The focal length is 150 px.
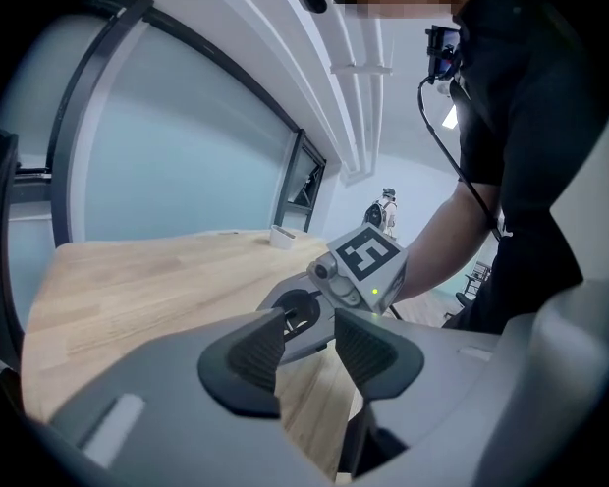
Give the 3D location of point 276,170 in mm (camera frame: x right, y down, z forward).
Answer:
(-322, -832, 1565)

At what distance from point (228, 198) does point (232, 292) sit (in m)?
1.060

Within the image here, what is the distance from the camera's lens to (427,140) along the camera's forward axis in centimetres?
240.8

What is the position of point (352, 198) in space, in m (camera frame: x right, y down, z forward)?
(1.131, -1.064, 3.331)

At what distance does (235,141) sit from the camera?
3.159 ft

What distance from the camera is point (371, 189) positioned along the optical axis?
3177 mm

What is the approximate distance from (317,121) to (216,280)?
1732mm

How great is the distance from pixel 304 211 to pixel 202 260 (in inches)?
90.29

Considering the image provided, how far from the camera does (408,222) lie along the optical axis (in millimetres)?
2974

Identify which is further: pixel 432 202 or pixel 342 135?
pixel 432 202

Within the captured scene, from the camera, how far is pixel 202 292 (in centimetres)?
28.8

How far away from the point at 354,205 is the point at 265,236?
2.955 m

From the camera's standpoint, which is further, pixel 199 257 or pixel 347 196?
pixel 347 196

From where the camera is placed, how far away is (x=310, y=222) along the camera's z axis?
281.4 centimetres

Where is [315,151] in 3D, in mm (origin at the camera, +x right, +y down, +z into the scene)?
(171, -1446, 2092)

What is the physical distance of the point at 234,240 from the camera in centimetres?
66.6

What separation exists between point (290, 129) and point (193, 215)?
1407 mm

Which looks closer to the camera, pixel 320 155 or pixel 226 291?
pixel 226 291

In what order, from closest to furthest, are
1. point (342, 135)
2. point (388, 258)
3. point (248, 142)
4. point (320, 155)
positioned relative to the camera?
point (388, 258) → point (248, 142) → point (342, 135) → point (320, 155)

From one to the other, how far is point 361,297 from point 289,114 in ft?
5.895

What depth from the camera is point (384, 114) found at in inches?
102.49

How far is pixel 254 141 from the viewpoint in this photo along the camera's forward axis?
44.57 inches

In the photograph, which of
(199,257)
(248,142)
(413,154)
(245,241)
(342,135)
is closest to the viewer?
(199,257)
